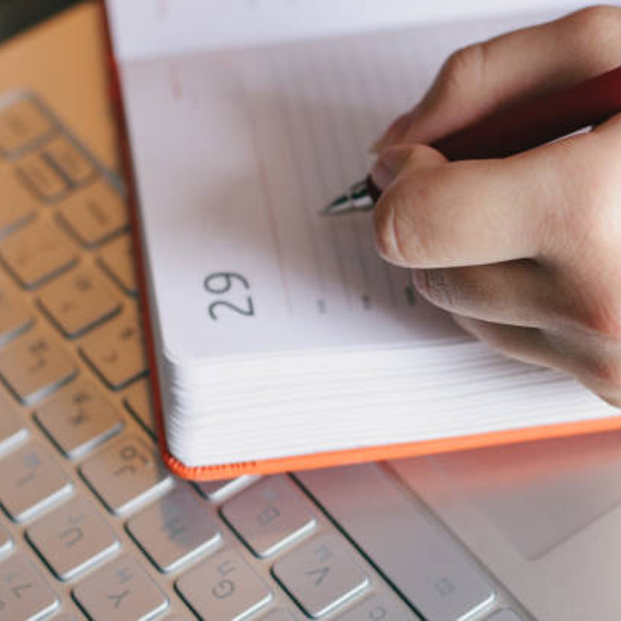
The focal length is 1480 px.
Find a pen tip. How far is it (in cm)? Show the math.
Position in the image: (351, 201)
Opposite edges: (320, 214), (369, 193)
Size in pixels = √((369 - 320)² + (214 - 193)²) = 53 px
Physical size ≈ 1.1 cm
Distance = focal length × physical size / size in pixels = 1480 × 1.1 / 53 = 30.7 cm
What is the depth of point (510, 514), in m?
0.291
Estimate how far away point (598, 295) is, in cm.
25.5
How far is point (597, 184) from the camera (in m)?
0.252
